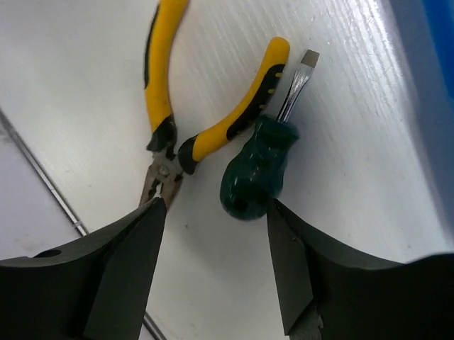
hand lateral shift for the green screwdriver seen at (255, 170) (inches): 0.8 right
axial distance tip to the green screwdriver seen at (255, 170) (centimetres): 1.3
